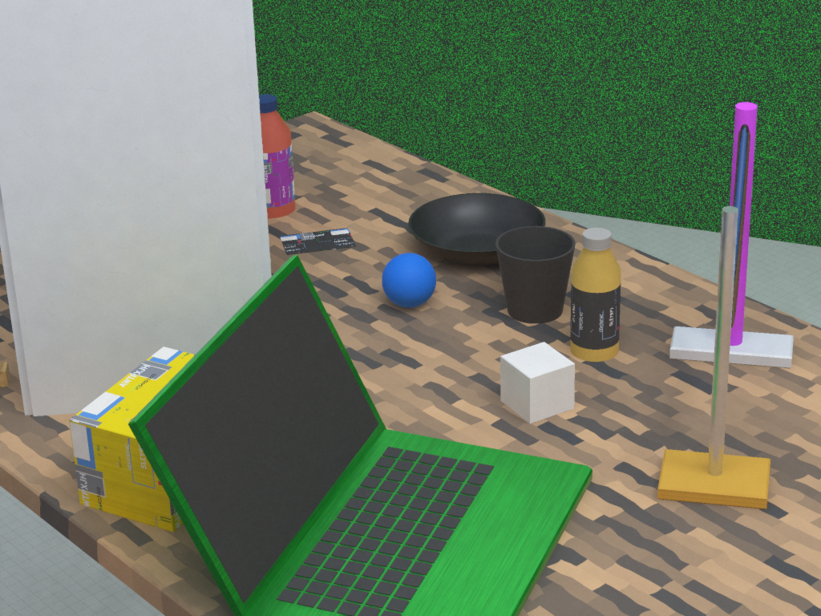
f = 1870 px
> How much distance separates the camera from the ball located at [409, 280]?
2.09 m.
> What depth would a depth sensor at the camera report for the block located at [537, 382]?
1.88 m.
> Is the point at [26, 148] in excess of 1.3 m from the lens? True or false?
True.
